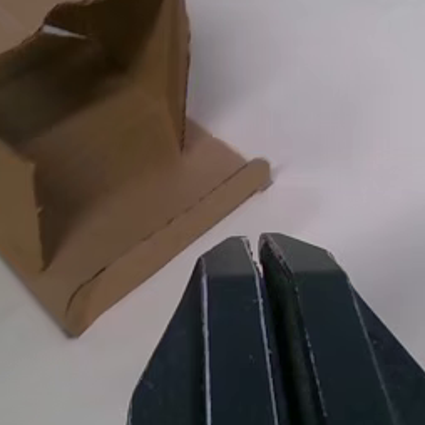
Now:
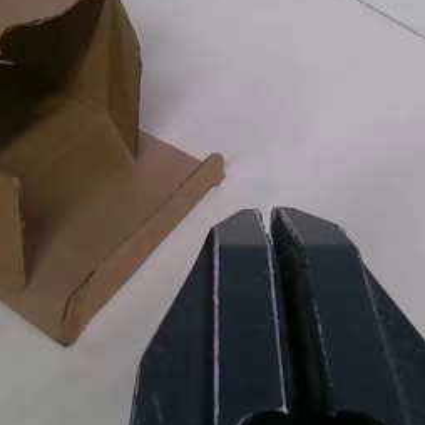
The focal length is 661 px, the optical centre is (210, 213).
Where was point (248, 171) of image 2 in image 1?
[297, 180]
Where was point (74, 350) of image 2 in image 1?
[79, 343]
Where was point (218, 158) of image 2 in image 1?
[262, 163]
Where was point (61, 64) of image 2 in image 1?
[123, 44]
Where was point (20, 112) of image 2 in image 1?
[79, 89]
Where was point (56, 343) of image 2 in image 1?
[62, 334]
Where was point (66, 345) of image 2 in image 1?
[71, 337]
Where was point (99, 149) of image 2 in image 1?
[147, 137]
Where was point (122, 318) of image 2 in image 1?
[130, 319]
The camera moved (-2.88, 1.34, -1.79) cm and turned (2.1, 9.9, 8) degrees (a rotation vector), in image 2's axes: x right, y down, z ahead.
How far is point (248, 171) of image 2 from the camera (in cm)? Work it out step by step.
In image 1: (297, 180)
Lens distortion: small
Corrected for the turn = (297, 180) rotated by (-2.1, -9.9, -8) degrees = (179, 201)
Parallax in x = 179 - 248 = -69 px
Pixels from centre = 179 - 210 = -31 px
Depth = (focal length × move right - pixels from centre × move ahead) / parallax = (661 × (-2.88) - (-31) × (-1.79)) / (-69) = (-1903.68 - 55.49) / (-69) = -1959.17 / (-69) = 28.4 cm
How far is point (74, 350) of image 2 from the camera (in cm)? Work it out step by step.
In image 1: (79, 343)
Lens distortion: small
Corrected for the turn = (79, 343) rotated by (-2.1, -9.9, -8) degrees = (-24, 402)
Parallax in x = -24 - 74 = -98 px
Pixels from centre = -24 - 210 = -234 px
Depth = (focal length × move right - pixels from centre × move ahead) / parallax = (661 × (-2.88) - (-234) × (-1.79)) / (-98) = (-1903.68 - 418.86) / (-98) = -2322.54 / (-98) = 23.7 cm
